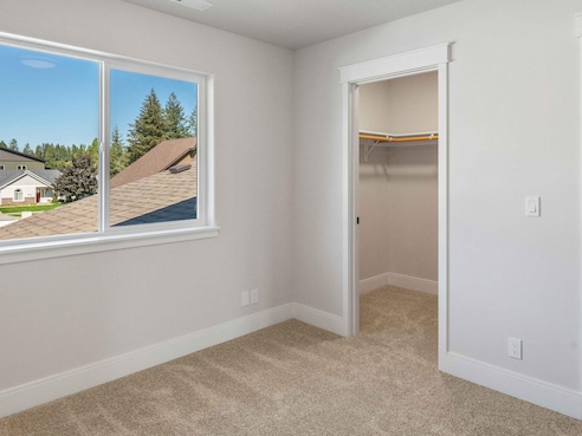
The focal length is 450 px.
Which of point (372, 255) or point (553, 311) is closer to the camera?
point (553, 311)

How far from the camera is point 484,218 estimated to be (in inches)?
112

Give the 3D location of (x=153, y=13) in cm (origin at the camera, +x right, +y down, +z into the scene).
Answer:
(-94, -140, 317)

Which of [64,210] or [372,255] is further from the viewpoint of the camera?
[372,255]

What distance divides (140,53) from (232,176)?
1.11 metres

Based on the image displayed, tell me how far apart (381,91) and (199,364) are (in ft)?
11.9

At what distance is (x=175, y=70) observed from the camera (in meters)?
3.41

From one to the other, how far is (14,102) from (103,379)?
180 centimetres

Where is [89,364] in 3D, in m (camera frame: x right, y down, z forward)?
(-1.29, 0.94, 2.92)

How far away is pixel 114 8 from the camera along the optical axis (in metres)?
2.98

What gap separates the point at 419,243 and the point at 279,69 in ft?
8.26

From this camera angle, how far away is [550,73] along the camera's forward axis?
8.28ft

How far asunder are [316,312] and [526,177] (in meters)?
2.11

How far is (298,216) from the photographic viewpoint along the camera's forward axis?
13.6ft

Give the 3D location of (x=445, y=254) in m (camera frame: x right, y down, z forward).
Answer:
(1.05, 0.25, 3.04)

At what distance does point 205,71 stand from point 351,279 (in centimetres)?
202

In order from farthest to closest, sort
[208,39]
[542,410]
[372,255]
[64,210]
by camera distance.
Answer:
1. [372,255]
2. [208,39]
3. [64,210]
4. [542,410]

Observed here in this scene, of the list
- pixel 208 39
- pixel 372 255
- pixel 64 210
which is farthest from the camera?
pixel 372 255

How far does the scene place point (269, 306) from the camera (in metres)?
4.03

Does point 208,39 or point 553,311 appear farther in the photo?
point 208,39

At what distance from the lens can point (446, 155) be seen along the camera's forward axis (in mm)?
3006

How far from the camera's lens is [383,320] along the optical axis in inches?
162

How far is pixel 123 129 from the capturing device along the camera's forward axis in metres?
3.20
